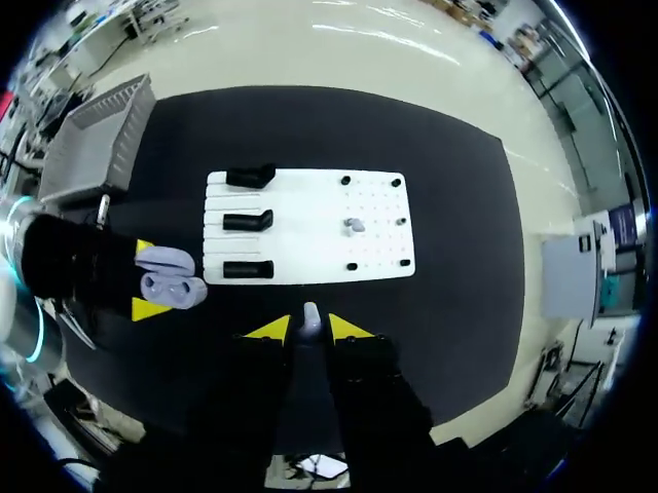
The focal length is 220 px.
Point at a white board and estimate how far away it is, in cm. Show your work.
Location: (309, 243)
Endpoints: (309, 169), (309, 283)
Size in pixels = 283 - 169 = 114 px
Real size ≈ 15.8 cm
Distance = focal length × real size / size in pixels = 220 × 15.8 / 114 = 30.5 cm
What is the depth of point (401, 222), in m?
0.298
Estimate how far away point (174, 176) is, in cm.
28.0
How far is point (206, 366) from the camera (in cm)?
24.8
